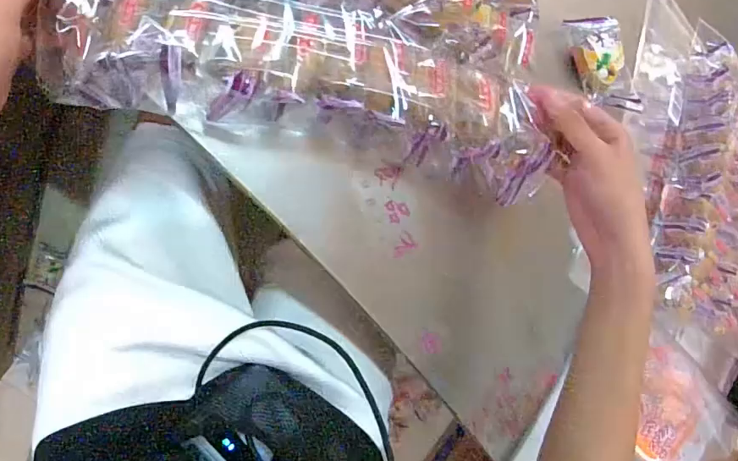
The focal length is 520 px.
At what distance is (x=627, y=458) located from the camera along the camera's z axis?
328mm

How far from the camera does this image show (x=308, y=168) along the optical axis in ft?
1.297

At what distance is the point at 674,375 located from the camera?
21.80 inches

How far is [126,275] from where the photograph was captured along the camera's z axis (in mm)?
414

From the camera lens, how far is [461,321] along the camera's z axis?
45.4 centimetres

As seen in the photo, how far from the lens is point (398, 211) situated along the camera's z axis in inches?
16.52

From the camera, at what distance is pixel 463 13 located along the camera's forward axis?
0.364 m

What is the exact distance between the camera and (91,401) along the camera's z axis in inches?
14.86
